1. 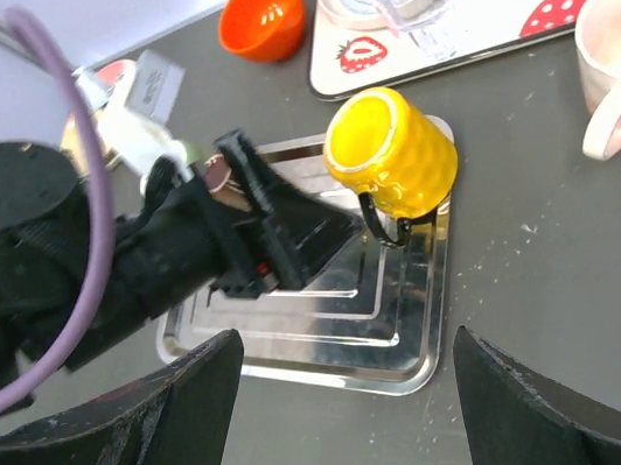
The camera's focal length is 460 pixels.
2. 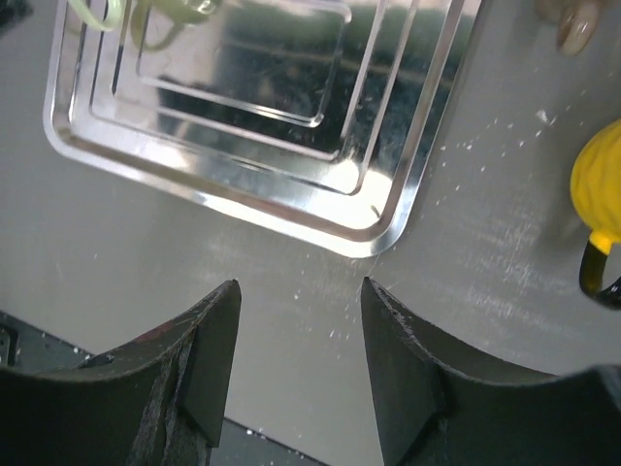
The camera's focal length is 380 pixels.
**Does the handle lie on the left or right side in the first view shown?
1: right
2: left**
1

